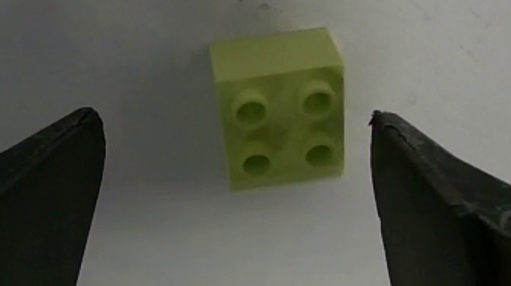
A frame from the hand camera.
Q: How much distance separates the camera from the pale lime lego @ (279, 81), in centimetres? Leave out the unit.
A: 14.4
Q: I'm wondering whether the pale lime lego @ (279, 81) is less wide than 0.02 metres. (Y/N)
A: N
